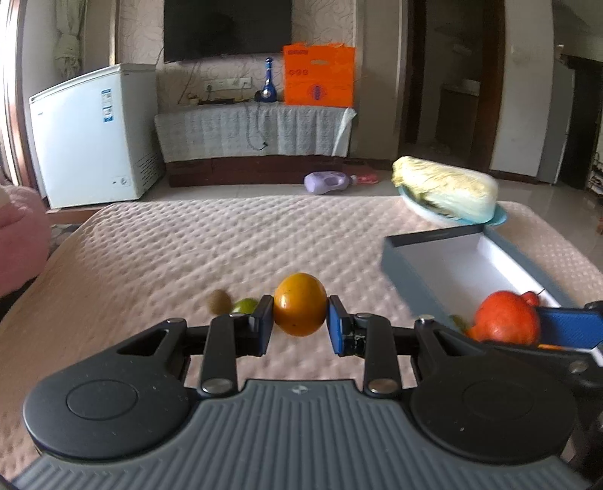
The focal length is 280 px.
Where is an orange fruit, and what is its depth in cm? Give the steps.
Position in the image: (300, 298)
Endpoints: (298, 336), (302, 272)
Size in pixels = √((302 − 298)² + (336 − 272)²) = 64 px
Actual size ≈ 3.4 cm
Distance = focal length × actual size ÷ size in pixels = 280 × 3.4 ÷ 64 = 14.9 cm
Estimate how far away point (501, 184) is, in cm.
214.6
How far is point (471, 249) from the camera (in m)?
0.344
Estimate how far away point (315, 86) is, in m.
1.469
